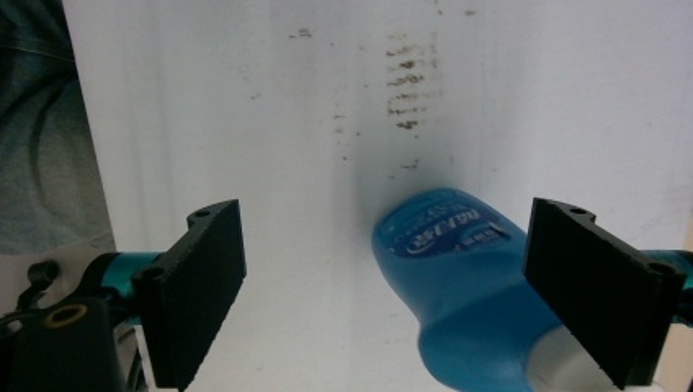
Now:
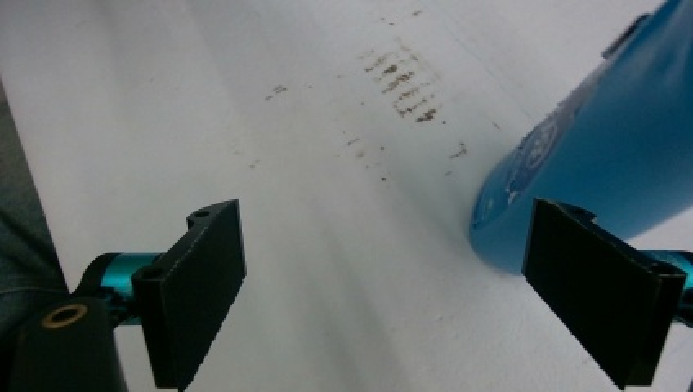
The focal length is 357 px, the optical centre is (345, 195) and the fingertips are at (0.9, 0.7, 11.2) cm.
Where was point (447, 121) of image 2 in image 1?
[419, 137]
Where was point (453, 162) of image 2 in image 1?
[401, 171]
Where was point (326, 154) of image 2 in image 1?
[313, 116]
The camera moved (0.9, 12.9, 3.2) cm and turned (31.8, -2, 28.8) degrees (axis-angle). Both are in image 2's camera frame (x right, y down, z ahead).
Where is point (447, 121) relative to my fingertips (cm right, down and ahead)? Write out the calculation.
In image 1: (419, 137)
Lens distortion: small
Without the rotation = (419, 137) rotated by (-31.8, 2, -28.8) degrees = (447, 300)
Parallax in y = 300 − 121 = 179 px
Pixels from centre = 300 − 195 = 105 px
Depth = (focal length × move down − pixels from centre × move ahead) / parallax = (357 × 12.9 − 105 × 3.2) / 179 = (4605.3 − 336) / 179 = 4269.3 / 179 = 23.9 cm
Right of the camera = (x − centre x) × depth / focal length = (447 − 345) × 23.9 / 357 = 6.8 cm
Down from the camera = (y − centre y) × depth / focal length = (121 − 195) × 23.9 / 357 = -5.0 cm
Offset = (right, down, depth) − fingertips = (6.8, -5.0, 23.9) − (0.9, 0.7, 11.2) = (5.9, -5.7, 12.7) cm
Would the fingertips close on that exact spot? no
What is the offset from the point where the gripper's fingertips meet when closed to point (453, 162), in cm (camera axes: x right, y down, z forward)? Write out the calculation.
In image 1: (401, 171)
Lens distortion: small
Without the rotation = (401, 171) rotated by (-31.8, 2, -28.8) degrees = (453, 343)
Parallax in y = 343 − 162 = 181 px
Pixels from centre = 343 − 195 = 148 px
Depth = (focal length × move down − pixels from centre × move ahead) / parallax = (357 × 12.9 − 148 × 3.2) / 181 = (4605.3 − 473.6) / 181 = 4131.7 / 181 = 22.8 cm
Right of the camera = (x − centre x) × depth / focal length = (453 − 345) × 22.8 / 357 = 6.9 cm
Down from the camera = (y − centre y) × depth / focal length = (162 − 195) × 22.8 / 357 = -2.1 cm
Offset = (right, down, depth) − fingertips = (6.9, -2.1, 22.8) − (0.9, 0.7, 11.2) = (6.0, -2.8, 11.6) cm
Would the fingertips close on that exact spot? no
